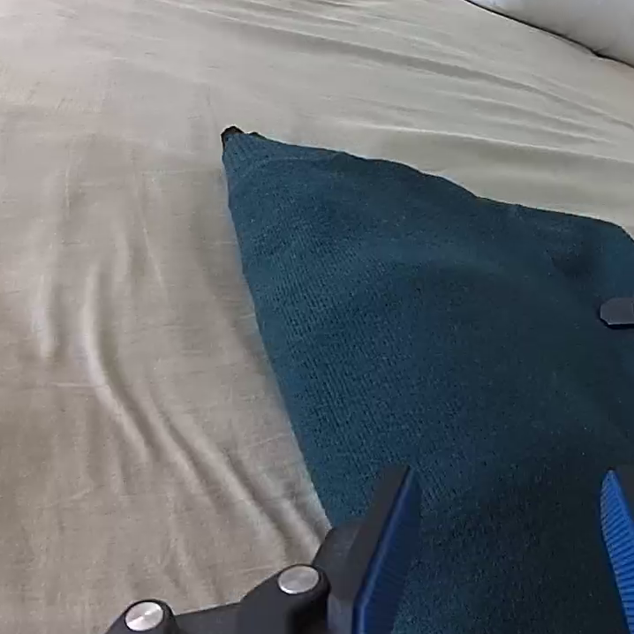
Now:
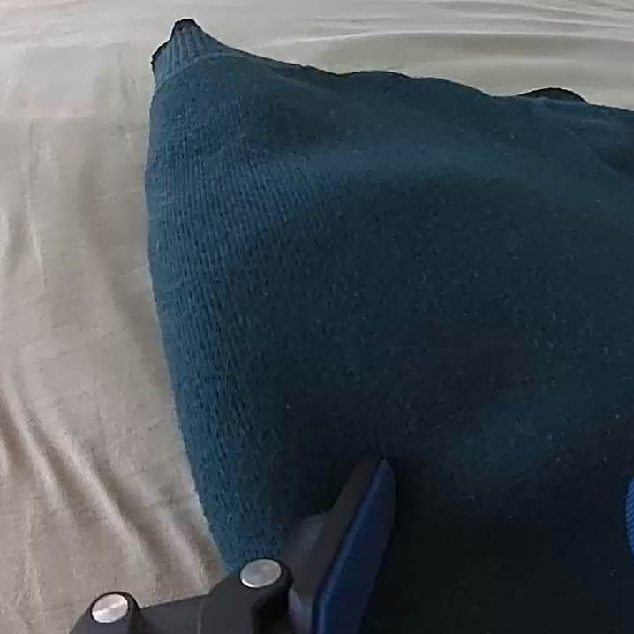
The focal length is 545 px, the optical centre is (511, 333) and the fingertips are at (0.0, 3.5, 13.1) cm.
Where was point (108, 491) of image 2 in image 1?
[241, 483]
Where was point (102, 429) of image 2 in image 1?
[234, 436]
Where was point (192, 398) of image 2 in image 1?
[303, 425]
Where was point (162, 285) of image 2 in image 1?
[271, 351]
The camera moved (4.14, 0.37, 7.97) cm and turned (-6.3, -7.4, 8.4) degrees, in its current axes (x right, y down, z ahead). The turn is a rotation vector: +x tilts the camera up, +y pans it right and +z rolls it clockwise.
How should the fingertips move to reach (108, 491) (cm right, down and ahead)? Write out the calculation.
Same point in image 1: (241, 483)
Lens distortion: too large to triangulate
Depth ≈ 11.1 cm
Right of the camera ≈ -10.7 cm
Down from the camera ≈ 4.2 cm
Offset = (right, down, depth) - fingertips = (-10.7, 4.2, 11.1) - (0.0, 3.5, 13.1) = (-10.7, 0.7, -2.0) cm
Between the fingers? no
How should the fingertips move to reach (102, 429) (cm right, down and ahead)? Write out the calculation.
Same point in image 1: (234, 436)
Lens distortion: too large to triangulate
Depth ≈ 12.0 cm
Right of the camera ≈ -11.5 cm
Down from the camera ≈ 2.7 cm
Offset = (right, down, depth) - fingertips = (-11.5, 2.7, 12.0) - (0.0, 3.5, 13.1) = (-11.5, -0.8, -1.1) cm
Between the fingers? no
